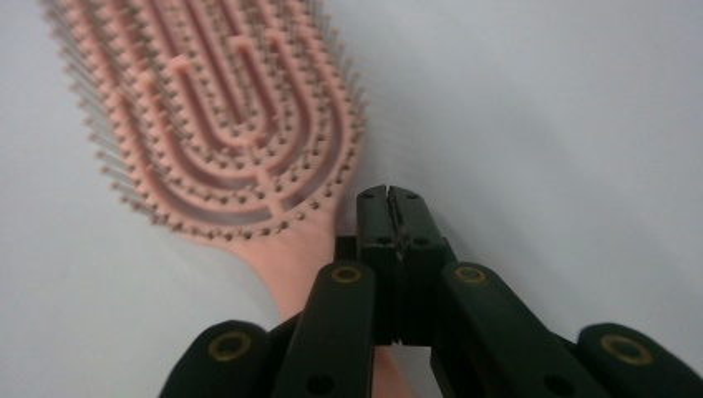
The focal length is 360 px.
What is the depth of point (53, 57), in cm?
10.8
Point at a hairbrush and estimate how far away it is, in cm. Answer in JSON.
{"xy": [218, 88], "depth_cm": 8.9}
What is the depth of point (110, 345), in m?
0.102
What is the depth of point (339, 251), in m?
0.085
